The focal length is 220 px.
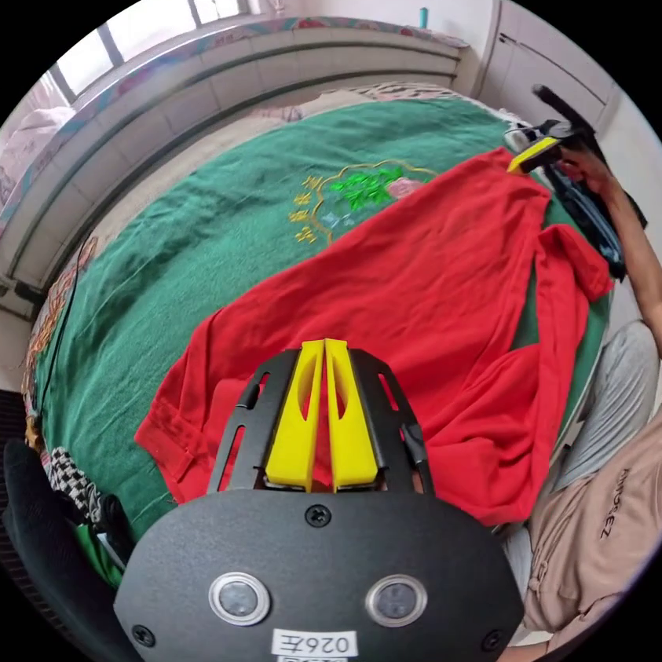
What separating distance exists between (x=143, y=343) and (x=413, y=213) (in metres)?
0.592

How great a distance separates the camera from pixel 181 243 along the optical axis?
40.5 cm

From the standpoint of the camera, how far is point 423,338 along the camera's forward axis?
0.324m

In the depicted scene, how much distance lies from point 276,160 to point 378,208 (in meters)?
0.287

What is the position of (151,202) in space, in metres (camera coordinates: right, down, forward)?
(-0.513, -0.383, 0.452)

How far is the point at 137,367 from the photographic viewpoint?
32.7 cm

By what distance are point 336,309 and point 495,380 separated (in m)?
0.274

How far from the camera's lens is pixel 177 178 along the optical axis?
0.494 meters

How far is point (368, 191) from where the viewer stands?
1.386 feet

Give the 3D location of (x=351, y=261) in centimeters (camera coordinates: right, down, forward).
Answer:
(3.4, -11.5, 35.5)

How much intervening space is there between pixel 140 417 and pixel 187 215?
0.445m

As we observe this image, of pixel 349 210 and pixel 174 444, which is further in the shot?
pixel 349 210

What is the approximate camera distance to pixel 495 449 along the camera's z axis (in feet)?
0.668

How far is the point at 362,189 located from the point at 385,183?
0.061 metres

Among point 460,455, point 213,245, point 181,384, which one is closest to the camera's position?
point 460,455

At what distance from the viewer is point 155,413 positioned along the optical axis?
10.88 inches

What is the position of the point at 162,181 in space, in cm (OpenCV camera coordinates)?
(-54.2, -50.4, 50.5)

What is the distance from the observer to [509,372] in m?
0.280

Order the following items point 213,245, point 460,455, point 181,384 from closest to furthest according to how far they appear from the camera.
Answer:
point 460,455 → point 181,384 → point 213,245

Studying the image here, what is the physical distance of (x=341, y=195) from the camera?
1.376ft

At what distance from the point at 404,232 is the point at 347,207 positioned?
0.124 metres

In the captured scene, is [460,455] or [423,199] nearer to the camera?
[460,455]

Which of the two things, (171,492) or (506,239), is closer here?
(171,492)
